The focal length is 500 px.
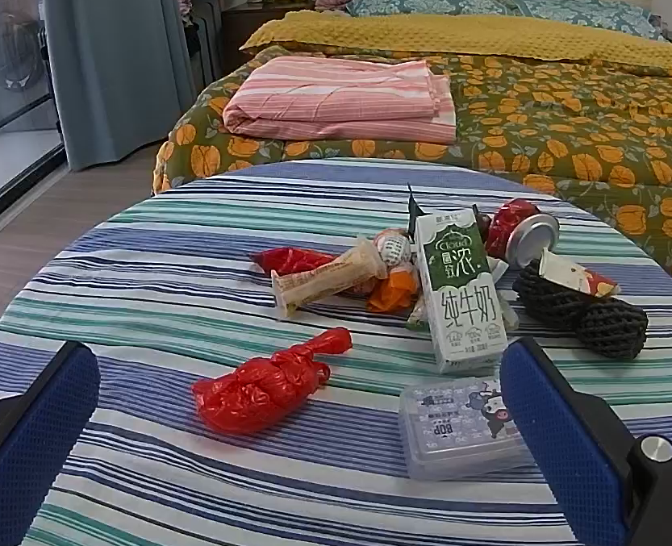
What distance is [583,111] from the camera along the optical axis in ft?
2.72

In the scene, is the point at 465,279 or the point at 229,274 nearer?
the point at 465,279

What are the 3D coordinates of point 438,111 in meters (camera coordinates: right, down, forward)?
(0.155, -0.235, 0.695)

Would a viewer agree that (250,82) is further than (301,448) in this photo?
Yes

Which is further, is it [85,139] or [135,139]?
[135,139]

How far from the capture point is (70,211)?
152.8 cm

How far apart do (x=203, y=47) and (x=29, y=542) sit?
7.681 ft

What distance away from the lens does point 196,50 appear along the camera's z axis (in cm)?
213.0

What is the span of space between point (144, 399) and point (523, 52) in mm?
1264

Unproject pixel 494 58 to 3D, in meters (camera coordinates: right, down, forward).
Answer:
(0.409, -0.525, 1.113)

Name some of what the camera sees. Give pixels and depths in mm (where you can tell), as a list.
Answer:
- bed (584, 124): 766 mm
- crumpled red bag (263, 386): 316 mm
- crushed red can (523, 229): 434 mm
- round striped table (318, 543): 255 mm
- green-and-white milk carton (459, 289): 354 mm
- clear tissue packet (455, 427)

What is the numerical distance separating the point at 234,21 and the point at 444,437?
2.42 m

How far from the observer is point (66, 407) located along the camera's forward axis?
94 mm

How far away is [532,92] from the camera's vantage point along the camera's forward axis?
900mm

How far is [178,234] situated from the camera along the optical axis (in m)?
0.52

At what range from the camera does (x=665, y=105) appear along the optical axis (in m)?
0.89

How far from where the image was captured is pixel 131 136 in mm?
1814

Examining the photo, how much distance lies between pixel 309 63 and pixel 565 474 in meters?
0.88
